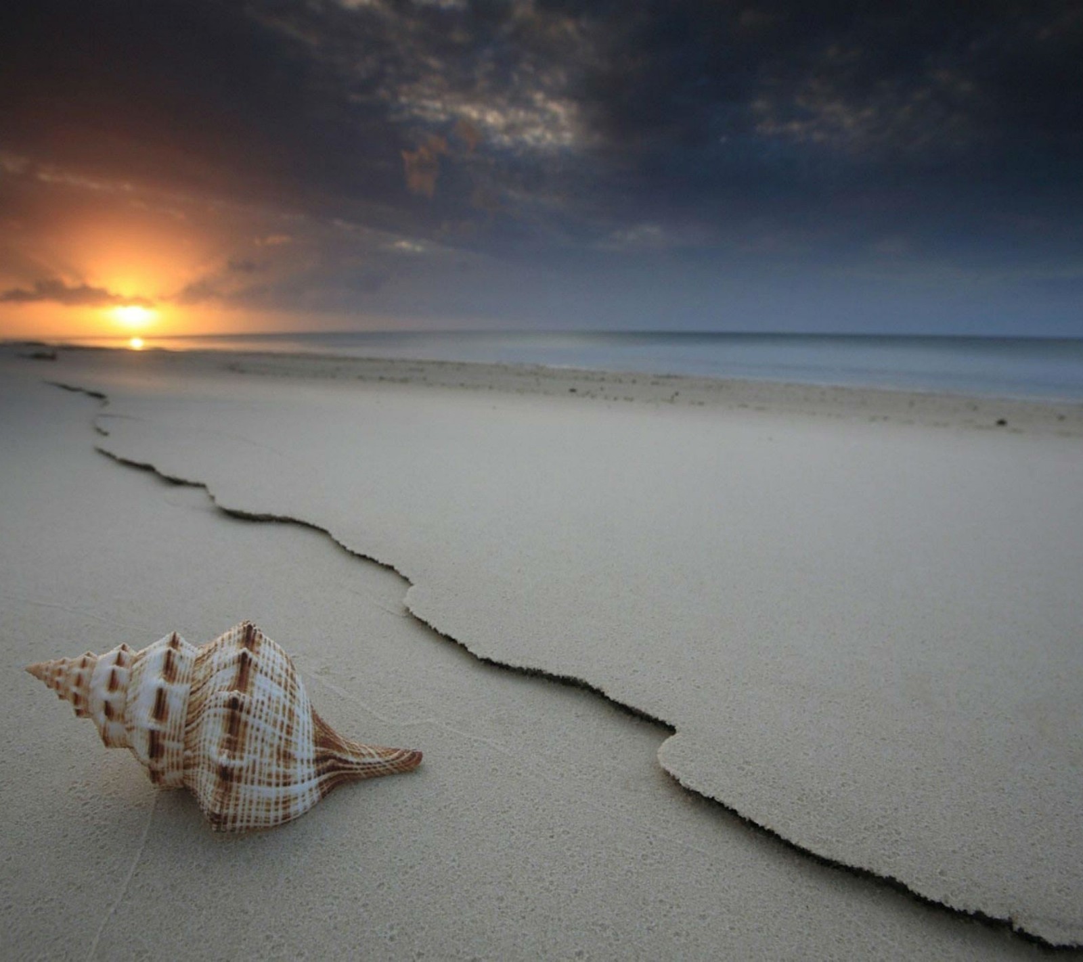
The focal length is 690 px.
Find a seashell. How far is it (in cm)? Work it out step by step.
Position in the image: (221, 725)
Opposite edges: (30, 667), (406, 770)
Size in the image = sqrt((406 - 30)^2 + (770 - 667)^2) = 390 px
Physical size ≈ 12.3 cm
Distance from the camera = focal length * physical size / size in the image = 690 * 12.3 / 390 = 21.8 cm
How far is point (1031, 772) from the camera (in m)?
0.249
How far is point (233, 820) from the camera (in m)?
0.209
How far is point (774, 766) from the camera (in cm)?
25.0
